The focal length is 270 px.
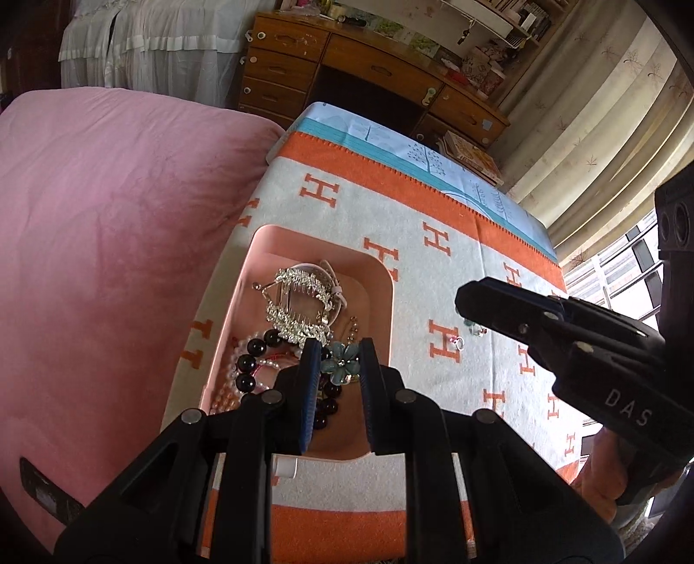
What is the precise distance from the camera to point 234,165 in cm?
46.7

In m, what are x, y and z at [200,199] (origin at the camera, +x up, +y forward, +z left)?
(0.127, 0.410, 0.246)

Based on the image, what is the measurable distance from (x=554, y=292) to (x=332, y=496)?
556mm

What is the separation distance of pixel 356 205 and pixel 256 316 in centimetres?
19.1

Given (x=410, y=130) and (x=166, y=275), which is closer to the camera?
(x=166, y=275)

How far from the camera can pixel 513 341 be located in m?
0.320

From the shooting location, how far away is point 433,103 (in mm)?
904

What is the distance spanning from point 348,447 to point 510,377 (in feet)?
0.818

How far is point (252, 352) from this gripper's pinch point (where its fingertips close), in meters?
0.095

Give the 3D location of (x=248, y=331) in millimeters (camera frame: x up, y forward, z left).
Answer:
(-51, 214, 78)

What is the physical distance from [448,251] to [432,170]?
19.1 cm

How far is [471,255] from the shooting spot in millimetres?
370

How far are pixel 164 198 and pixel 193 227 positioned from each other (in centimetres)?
9.2

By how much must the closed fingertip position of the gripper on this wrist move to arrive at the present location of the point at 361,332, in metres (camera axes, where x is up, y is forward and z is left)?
(-0.024, 0.119, -0.021)

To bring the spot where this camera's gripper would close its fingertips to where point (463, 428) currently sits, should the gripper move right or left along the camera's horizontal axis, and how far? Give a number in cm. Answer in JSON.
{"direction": "right", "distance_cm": 3.8}

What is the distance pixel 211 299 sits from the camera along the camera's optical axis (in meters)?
0.220

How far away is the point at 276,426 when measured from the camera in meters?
0.071

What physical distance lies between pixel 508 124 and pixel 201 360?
4.302ft

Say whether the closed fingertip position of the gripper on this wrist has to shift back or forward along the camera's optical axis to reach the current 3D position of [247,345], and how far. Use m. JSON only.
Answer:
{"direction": "forward", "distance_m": 0.062}

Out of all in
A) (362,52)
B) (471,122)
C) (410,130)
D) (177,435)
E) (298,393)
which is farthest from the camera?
(410,130)

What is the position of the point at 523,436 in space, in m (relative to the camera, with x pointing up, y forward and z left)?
(-0.228, 0.250, -0.253)

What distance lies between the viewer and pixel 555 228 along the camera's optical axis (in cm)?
57.6

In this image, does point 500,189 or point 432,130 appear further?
point 432,130

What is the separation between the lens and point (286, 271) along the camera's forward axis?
8.85 inches

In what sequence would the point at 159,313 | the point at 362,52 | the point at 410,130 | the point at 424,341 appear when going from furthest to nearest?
the point at 410,130 > the point at 362,52 > the point at 159,313 > the point at 424,341

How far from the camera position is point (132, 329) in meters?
0.280

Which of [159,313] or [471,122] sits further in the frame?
[471,122]
